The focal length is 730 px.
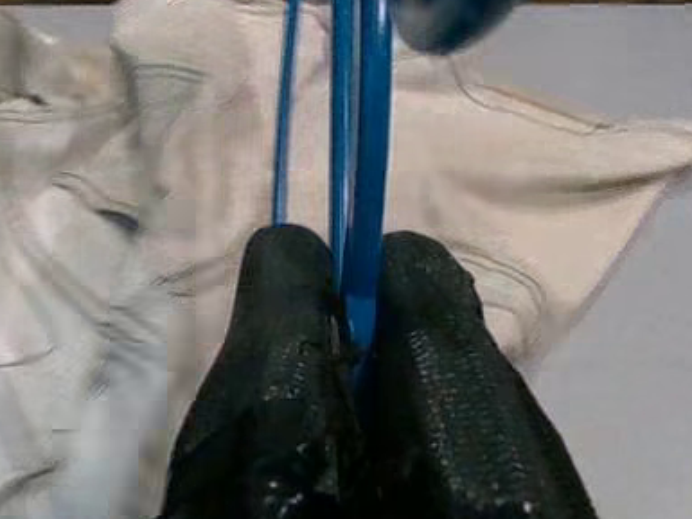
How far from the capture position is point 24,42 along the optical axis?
0.376m

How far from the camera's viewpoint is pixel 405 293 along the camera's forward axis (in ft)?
0.270

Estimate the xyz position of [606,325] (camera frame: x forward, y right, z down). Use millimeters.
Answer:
(313, 106, 27)

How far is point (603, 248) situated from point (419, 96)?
6.32 inches

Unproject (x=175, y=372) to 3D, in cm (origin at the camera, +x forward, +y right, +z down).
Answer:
(20.1, -4.7, 3.1)

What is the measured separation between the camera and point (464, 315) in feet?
0.262

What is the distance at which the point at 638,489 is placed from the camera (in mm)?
248

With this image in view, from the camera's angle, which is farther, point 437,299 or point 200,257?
point 200,257

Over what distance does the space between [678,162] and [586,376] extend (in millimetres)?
179

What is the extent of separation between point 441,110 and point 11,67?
248 mm

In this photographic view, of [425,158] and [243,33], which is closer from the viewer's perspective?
[425,158]

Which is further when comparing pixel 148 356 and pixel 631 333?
pixel 631 333

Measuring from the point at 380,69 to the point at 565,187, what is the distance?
328 millimetres

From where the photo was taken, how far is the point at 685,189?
40.8 centimetres

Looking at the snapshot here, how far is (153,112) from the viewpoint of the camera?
331mm

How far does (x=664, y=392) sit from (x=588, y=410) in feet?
0.105

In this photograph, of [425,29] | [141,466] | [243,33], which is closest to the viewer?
[425,29]

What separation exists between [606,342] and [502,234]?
64mm

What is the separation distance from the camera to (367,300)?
0.084 meters

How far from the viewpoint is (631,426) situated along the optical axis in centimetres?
26.9

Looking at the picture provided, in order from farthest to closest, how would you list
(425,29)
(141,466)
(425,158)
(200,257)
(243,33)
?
(243,33) > (425,158) > (200,257) > (141,466) > (425,29)

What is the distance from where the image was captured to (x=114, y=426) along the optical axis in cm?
18.2

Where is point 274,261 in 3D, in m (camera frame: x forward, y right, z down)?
(0.086, -0.009, 0.000)
